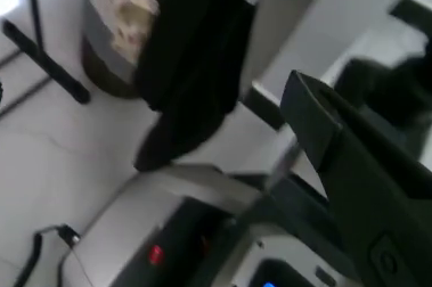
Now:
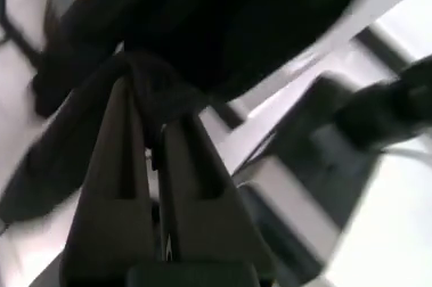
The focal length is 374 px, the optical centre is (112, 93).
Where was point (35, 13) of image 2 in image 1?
[71, 48]
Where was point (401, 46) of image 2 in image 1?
out of view
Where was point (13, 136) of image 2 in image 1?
[67, 165]
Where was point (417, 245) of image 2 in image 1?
out of view
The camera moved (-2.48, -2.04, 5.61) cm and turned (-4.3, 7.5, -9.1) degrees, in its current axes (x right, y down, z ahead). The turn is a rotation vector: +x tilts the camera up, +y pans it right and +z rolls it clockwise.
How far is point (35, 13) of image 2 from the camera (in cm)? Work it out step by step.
Match in image 1: (71, 48)
Lens distortion: small
With the camera's turn undone = (71, 48) rotated by (4.3, -7.5, 9.1) degrees = (30, 8)
Parallax in x = 30 − 35 = -5 px, too small to triangulate
Depth ≈ 112.6 cm
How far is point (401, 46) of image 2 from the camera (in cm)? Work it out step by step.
Match in image 1: out of view, so can't triangulate
Depth ≈ 131.4 cm
